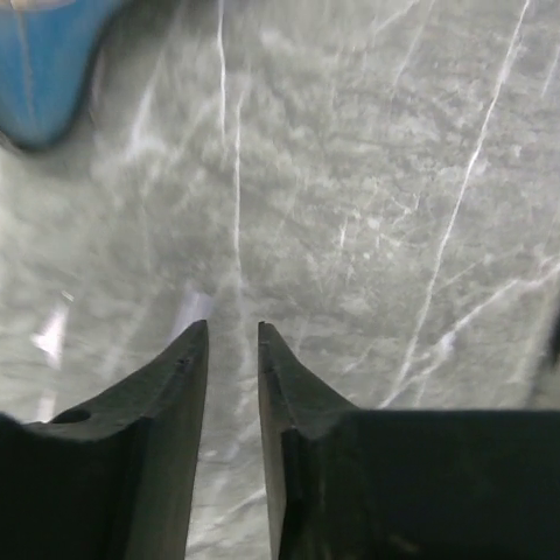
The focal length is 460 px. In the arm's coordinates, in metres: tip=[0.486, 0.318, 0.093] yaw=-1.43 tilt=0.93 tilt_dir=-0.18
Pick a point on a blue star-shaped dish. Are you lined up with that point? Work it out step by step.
Blue star-shaped dish: at (18, 58)
Spot straight below the gripper: (178, 314)
Error right in the image ≈ -0.064 m
Error up in the image ≈ 0.094 m
Image right, in the arm's axes = (cos(yaw), sin(yaw)) = (cos(-1.43), sin(-1.43)) = (0.140, -0.990)
Image up, in the arm's axes = (-sin(yaw), cos(yaw)) = (0.990, 0.140)
Move = error right * image right + error up * image up = -0.064 * (0.140, -0.990) + 0.094 * (0.990, 0.140) = (0.084, 0.077) m
New position = tip + move = (0.486, 0.318) + (0.084, 0.077) = (0.570, 0.395) m
Length of the move = sqrt(0.084^2 + 0.077^2) = 0.114 m
Lined up (within 0.02 m)? 0.114 >= 0.02, so no
